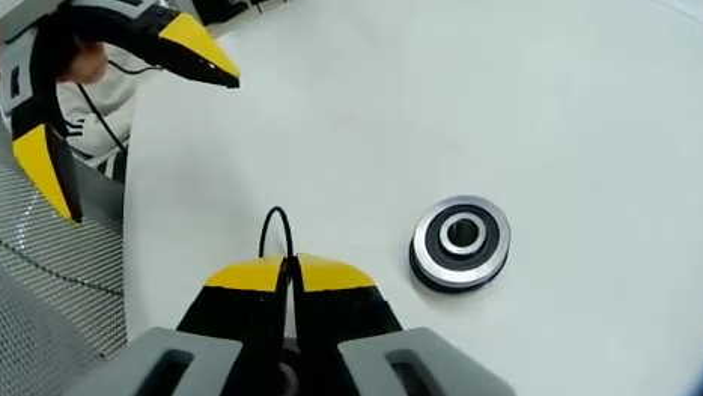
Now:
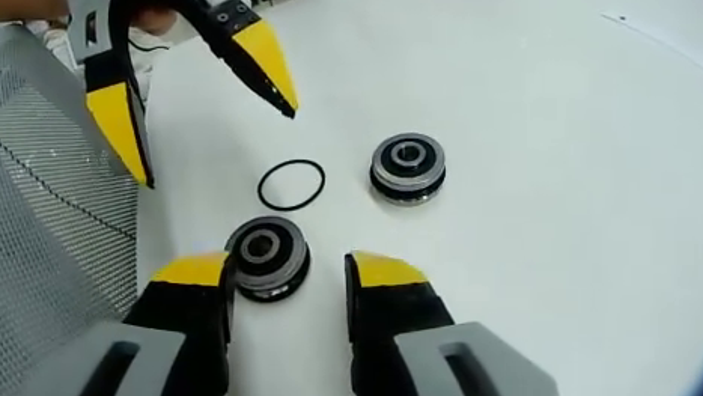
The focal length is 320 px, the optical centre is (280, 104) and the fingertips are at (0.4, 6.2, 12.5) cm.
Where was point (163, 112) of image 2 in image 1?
[143, 153]
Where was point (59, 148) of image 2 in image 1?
[27, 211]
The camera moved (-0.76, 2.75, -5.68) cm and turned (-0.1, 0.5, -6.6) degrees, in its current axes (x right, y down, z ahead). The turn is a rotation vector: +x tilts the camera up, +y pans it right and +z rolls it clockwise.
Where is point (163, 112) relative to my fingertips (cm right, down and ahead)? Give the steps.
Match in image 1: (143, 153)
Lens distortion: too large to triangulate
Depth ≈ 34.3 cm
Right of the camera ≈ -13.1 cm
Down from the camera ≈ 0.8 cm
From the fingertips = (right, down, depth) − fingertips = (-13.1, 0.8, 34.3) − (0.4, 6.2, 12.5) = (-13.5, -5.4, 21.8) cm
Between the fingers? no
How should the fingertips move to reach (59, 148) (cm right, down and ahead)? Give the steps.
Match in image 1: (27, 211)
Lens distortion: too large to triangulate
Depth ≈ 22.1 cm
Right of the camera ≈ -18.6 cm
Down from the camera ≈ 3.7 cm
From the fingertips = (right, down, depth) − fingertips = (-18.6, 3.7, 22.1) − (0.4, 6.2, 12.5) = (-19.0, -2.5, 9.6) cm
Between the fingers? no
